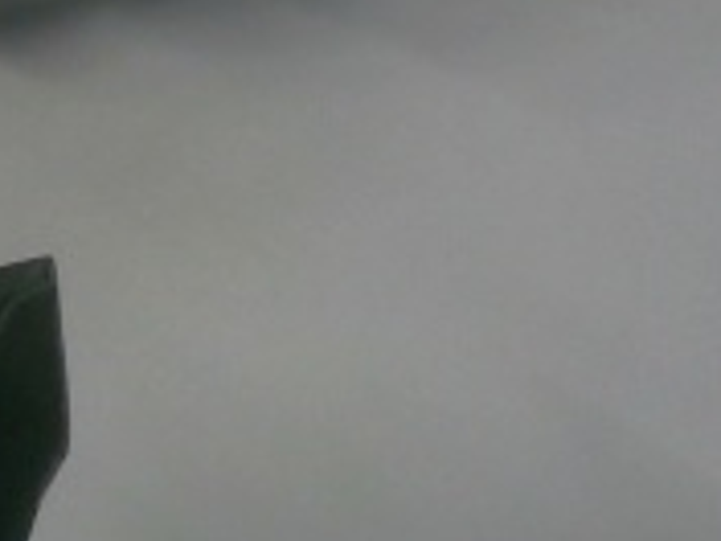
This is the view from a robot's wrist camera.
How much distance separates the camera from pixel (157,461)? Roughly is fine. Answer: 19 cm
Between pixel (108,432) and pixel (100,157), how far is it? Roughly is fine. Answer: 10 cm
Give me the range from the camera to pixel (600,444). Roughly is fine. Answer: 19 cm
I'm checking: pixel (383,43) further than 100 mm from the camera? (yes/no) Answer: yes
